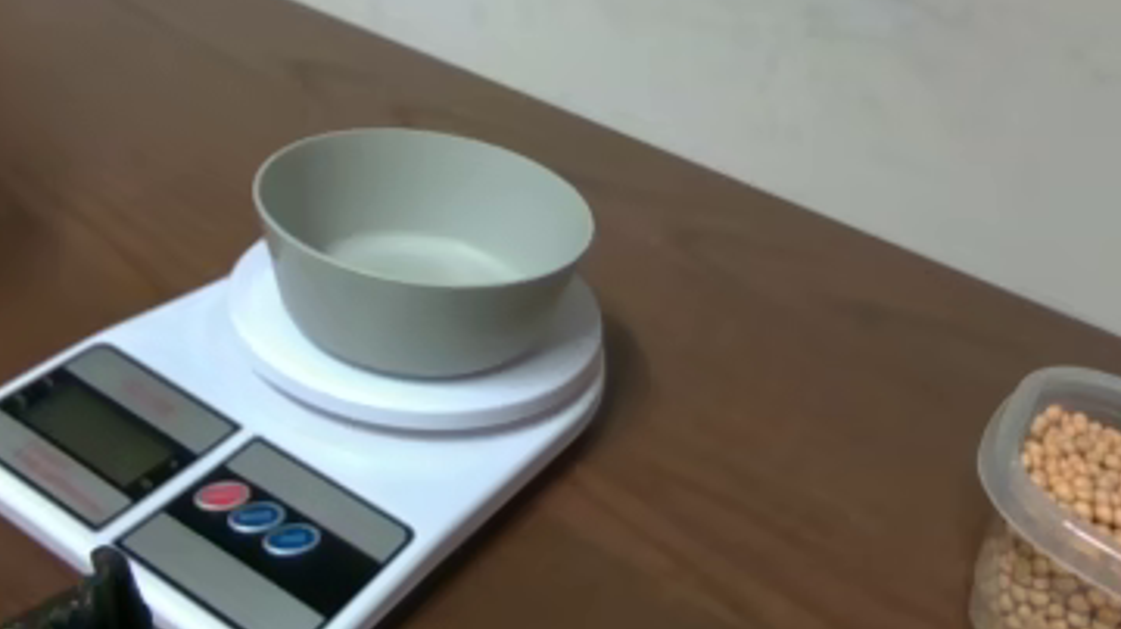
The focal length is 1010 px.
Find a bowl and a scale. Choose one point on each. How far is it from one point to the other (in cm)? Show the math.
Bowl: pixel (425, 231), depth ≈ 41.5 cm
Scale: pixel (288, 474), depth ≈ 32.1 cm
Difference across the image ≈ 8.6 cm
Depth difference = 41.5 - 32.1 = 9.4 cm
Total distance = sqrt(difference across the image^2 + depth difference^2) = sqrt(8.6^2 + 9.4^2) = 12.7 cm
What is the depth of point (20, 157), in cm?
50.4
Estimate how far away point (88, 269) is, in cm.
43.2
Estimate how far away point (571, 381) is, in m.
0.369
